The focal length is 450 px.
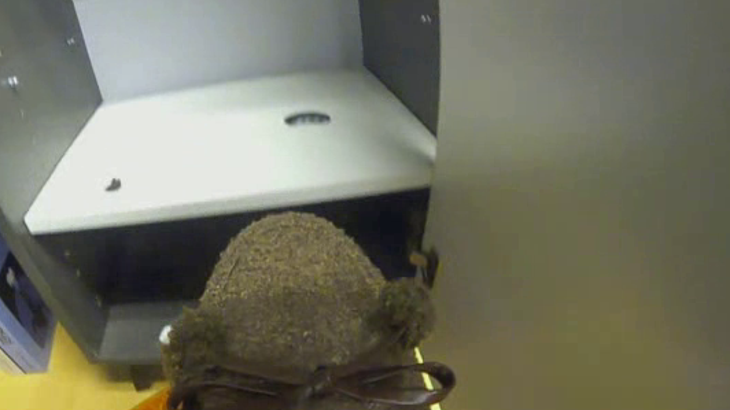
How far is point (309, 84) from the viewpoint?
507mm

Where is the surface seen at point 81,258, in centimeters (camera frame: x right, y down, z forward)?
(-27.8, 6.5, 38.1)

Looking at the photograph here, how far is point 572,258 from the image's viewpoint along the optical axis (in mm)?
206

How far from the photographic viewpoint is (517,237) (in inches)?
9.99

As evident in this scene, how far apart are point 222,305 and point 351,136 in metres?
0.283

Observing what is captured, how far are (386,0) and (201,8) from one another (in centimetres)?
22.2

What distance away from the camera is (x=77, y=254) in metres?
0.374

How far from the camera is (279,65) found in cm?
53.4

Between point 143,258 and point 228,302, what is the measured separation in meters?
0.452

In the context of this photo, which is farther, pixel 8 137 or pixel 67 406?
pixel 67 406

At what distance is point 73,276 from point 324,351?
0.355 metres

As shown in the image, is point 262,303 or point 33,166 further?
point 33,166

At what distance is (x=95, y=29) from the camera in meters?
0.436

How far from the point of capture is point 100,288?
41.9cm

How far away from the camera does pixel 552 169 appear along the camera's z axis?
213 mm

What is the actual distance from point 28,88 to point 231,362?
0.359 m

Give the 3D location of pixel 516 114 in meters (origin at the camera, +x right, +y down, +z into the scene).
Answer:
(0.085, -0.054, 0.232)

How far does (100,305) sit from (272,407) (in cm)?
41.0

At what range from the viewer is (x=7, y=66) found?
0.267 meters

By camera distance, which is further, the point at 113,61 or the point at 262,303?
the point at 113,61

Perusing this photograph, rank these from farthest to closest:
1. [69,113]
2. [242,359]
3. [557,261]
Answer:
1. [69,113]
2. [557,261]
3. [242,359]

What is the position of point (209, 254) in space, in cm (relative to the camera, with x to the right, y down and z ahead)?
(-18.9, 7.1, 52.7)

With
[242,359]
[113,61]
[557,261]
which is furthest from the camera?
[113,61]
